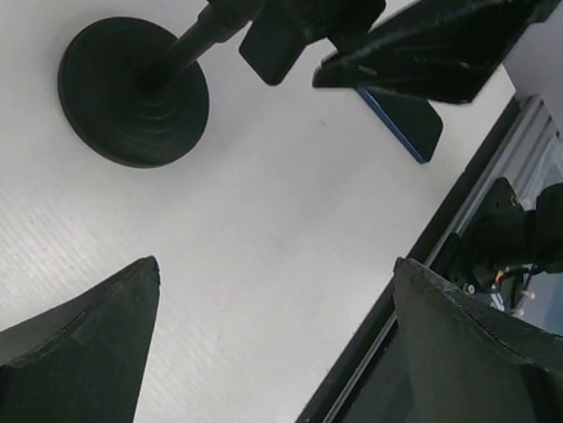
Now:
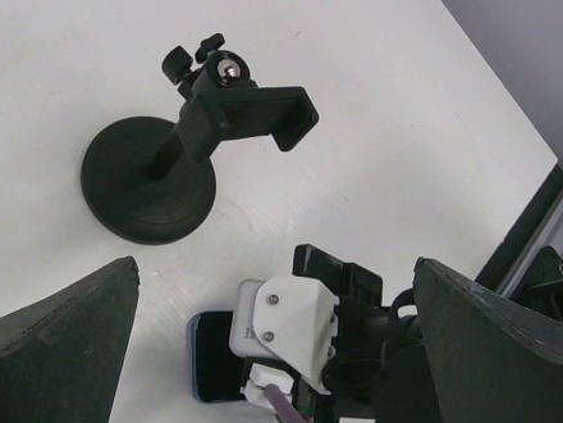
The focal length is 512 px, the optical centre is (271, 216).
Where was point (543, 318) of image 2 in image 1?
on the gripper
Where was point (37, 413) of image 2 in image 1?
on the gripper
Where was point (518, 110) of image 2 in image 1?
hidden
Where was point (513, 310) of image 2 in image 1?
on the gripper
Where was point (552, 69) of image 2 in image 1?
out of view
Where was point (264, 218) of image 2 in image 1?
[253, 141]
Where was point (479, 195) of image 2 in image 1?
[448, 124]
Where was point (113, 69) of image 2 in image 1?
out of view
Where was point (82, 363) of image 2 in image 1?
on the gripper
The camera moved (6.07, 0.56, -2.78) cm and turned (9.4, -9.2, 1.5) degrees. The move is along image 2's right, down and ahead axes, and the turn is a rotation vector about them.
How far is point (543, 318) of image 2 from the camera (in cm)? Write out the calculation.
Same point in image 1: it moves with the camera, so can't triangulate
Estimated depth ≈ 9.8 cm
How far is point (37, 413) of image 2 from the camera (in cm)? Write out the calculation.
Same point in image 1: it moves with the camera, so can't triangulate
Estimated depth ≈ 9.2 cm
